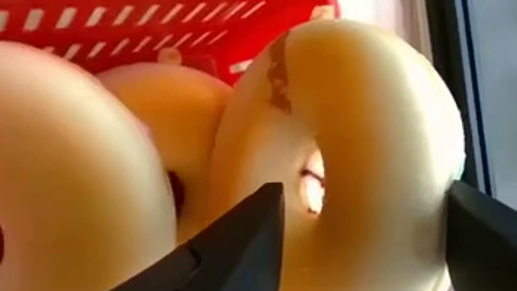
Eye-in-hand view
### how much the gripper must go left-right, up-down and front-back for touching the upright donut at (x=352, y=183)? Roughly is fine.
left by 1 centimetre, up by 1 centimetre, back by 1 centimetre

